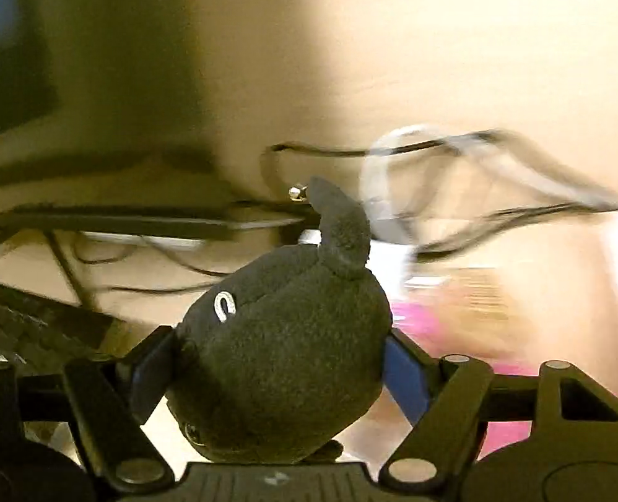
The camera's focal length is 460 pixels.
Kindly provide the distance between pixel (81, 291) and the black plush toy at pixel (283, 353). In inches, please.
18 in.
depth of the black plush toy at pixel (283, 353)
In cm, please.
11 cm.
